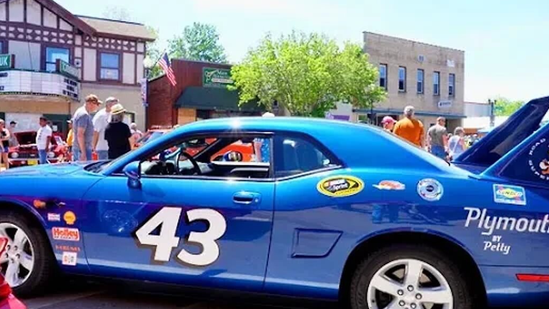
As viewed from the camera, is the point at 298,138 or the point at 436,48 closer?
the point at 298,138

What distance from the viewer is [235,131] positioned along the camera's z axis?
4.02 metres

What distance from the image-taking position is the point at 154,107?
95.1 feet

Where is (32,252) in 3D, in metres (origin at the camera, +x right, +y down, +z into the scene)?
(-1.86, 0.75, 4.19)

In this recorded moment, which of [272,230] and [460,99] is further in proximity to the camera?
[460,99]

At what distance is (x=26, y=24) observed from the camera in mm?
24494

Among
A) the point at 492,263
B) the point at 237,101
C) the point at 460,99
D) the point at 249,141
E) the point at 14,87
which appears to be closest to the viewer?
the point at 492,263

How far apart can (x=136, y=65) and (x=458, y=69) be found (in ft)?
66.7

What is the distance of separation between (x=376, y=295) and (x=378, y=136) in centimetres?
107

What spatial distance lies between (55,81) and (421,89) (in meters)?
20.6

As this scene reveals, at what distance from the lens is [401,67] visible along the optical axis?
31405 millimetres

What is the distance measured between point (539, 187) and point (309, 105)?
23.0m

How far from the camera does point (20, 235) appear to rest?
4215 millimetres

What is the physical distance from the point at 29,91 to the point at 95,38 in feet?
16.1

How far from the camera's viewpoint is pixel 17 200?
13.6ft

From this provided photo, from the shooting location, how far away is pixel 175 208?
3740mm

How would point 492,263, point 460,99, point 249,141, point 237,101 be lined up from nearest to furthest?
1. point 492,263
2. point 249,141
3. point 237,101
4. point 460,99

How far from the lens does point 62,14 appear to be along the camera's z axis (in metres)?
25.2

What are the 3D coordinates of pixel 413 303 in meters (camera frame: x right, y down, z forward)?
(0.87, 0.93, 3.39)

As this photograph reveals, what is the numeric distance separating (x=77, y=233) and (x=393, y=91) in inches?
1130

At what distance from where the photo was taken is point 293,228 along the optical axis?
11.5ft

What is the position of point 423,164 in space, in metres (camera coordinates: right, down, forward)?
(0.98, 0.06, 3.55)
